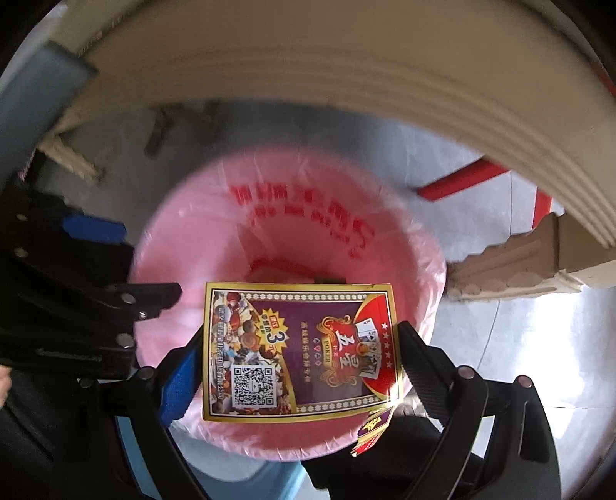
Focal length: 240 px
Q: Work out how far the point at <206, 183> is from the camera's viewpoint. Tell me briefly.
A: From where the picture was taken, the point at <206, 183> is about 19.2cm away.
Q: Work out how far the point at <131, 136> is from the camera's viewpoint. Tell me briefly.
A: From where the picture was taken, the point at <131, 136> is about 60.1cm away.
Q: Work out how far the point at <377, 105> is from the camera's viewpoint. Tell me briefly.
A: From where the picture was taken, the point at <377, 105> is about 8.3cm away.
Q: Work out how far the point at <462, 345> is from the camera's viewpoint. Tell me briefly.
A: From where the picture was taken, the point at <462, 345> is about 36.2cm away.
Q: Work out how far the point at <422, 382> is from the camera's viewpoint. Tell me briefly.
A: From where the picture was taken, the point at <422, 382> is about 7.8cm away.
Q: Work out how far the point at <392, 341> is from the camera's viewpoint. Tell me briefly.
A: From where the picture was taken, the point at <392, 341> is about 10.0cm away.
